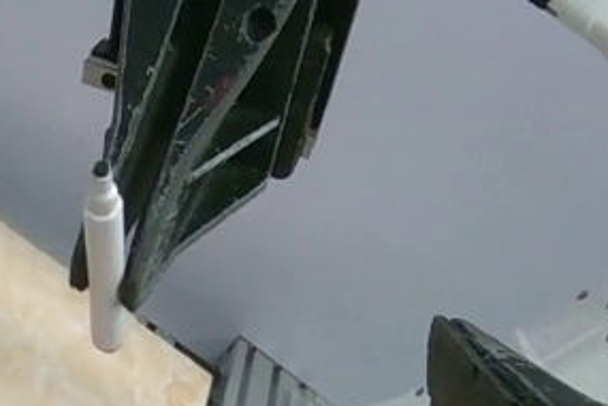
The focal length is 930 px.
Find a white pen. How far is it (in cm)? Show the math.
Pixel: (103, 210)
Edge pixels: (102, 161), (107, 351)
Size in pixels = sqrt((107 - 102)^2 + (351 - 161)^2) = 190 px
Real size ≈ 5.1 cm
Distance = focal length * real size / size in pixels = 930 * 5.1 / 190 = 25.0 cm
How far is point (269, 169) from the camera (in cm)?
29.0
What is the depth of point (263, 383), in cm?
82.4
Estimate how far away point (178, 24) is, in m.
0.247
